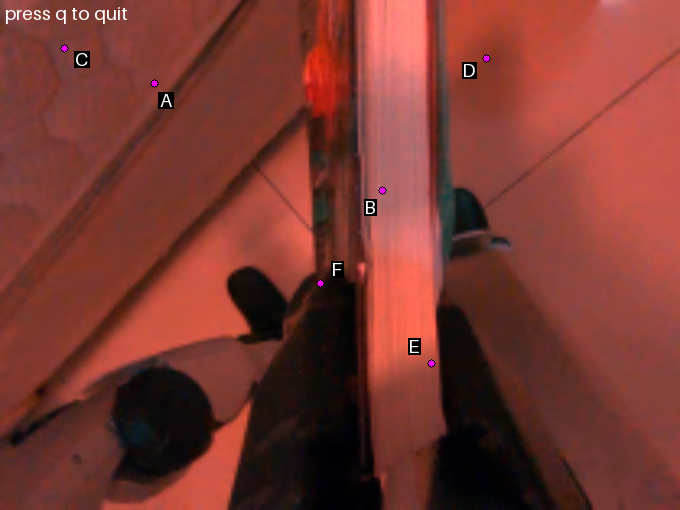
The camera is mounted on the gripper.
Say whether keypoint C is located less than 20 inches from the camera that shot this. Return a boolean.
true
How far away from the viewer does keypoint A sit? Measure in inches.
11.2
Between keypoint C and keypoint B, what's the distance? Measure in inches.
9.2
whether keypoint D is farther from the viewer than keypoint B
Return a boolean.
true
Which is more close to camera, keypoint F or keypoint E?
keypoint E
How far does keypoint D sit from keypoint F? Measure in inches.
21.4
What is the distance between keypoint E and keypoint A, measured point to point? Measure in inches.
11.4
